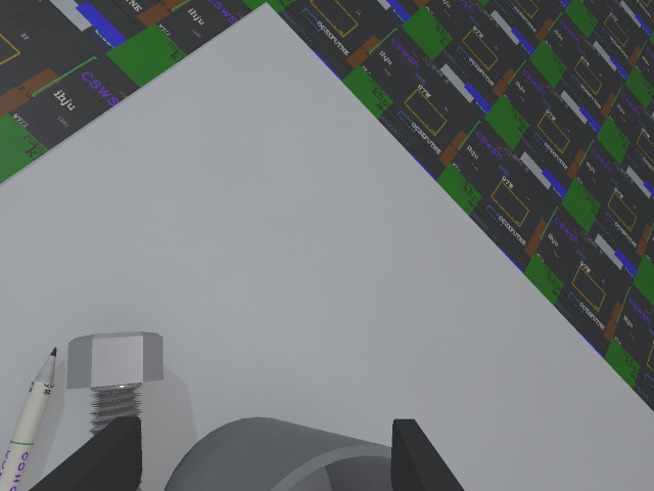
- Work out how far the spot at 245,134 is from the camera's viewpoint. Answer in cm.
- 26.1 centimeters
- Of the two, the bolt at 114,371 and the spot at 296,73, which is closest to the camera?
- the bolt at 114,371
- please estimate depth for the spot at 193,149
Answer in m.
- 0.246 meters
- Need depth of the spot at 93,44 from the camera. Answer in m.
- 0.898 meters
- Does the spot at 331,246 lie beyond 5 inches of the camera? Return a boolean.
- true
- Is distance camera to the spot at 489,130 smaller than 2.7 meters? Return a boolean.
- true
